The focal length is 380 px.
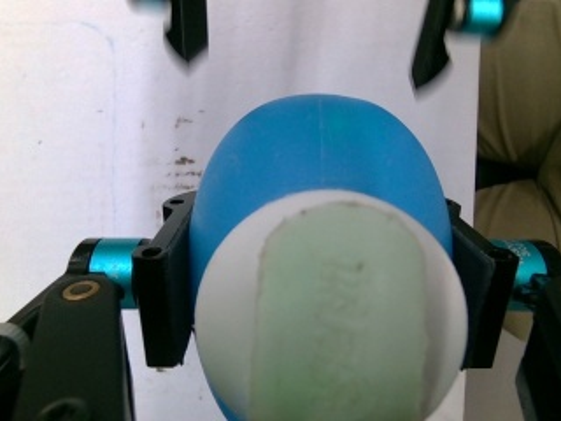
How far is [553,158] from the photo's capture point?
43.4 cm

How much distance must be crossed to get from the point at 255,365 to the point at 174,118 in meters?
0.292

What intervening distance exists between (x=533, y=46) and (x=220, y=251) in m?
0.485

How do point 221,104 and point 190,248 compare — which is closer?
point 190,248

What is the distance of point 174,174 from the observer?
32.1cm

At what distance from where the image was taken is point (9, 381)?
0.064m

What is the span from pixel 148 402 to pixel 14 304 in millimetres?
147

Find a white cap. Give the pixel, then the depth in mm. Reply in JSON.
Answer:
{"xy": [332, 307], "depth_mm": 59}

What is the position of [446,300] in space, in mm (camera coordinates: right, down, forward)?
(28, 16, 66)

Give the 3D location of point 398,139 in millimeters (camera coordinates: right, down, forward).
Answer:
(27, -16, 88)

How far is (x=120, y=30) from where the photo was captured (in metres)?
0.320

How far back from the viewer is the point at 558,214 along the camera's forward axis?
42.3cm

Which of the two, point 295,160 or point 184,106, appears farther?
point 184,106

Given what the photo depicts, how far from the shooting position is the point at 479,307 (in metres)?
0.082

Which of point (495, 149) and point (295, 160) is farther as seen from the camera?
point (495, 149)

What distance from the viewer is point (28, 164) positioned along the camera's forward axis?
1.069 feet

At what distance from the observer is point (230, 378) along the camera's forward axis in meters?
0.064

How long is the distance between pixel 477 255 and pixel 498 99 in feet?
1.419

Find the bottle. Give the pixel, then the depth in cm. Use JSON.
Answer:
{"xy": [314, 158], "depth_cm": 7.8}
